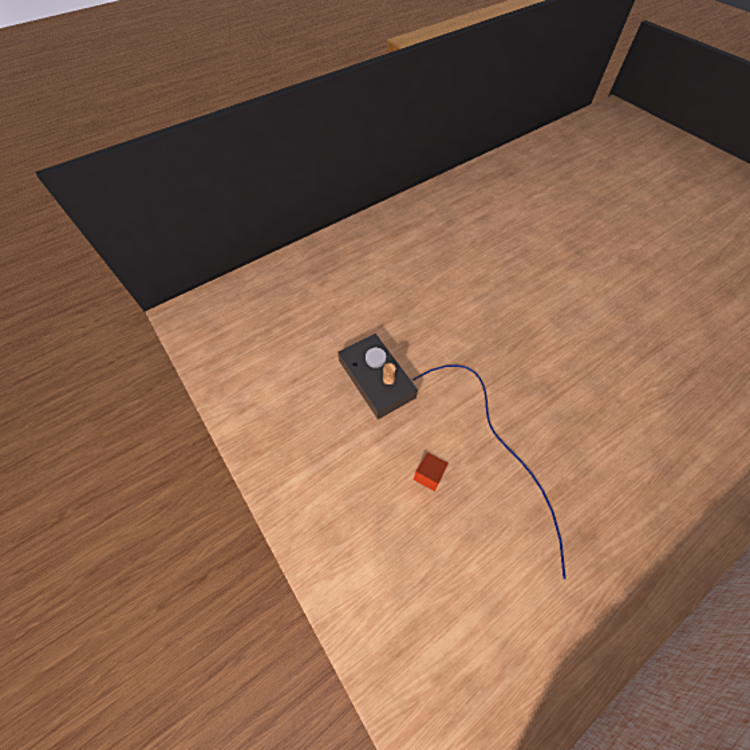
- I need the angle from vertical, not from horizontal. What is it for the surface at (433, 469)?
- about 49 deg
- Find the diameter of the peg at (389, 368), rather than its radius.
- about 22 mm
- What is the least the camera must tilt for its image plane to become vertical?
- about 60 deg
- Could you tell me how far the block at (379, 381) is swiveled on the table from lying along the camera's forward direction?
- about 31 deg
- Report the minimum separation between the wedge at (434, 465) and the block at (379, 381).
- about 101 mm
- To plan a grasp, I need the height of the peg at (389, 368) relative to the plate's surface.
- about 41 mm
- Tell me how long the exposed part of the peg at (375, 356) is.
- about 10 mm
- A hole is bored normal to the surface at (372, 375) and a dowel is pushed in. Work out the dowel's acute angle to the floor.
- about 90 deg
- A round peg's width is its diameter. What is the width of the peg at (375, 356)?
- about 40 mm
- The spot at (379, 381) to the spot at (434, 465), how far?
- about 185 mm
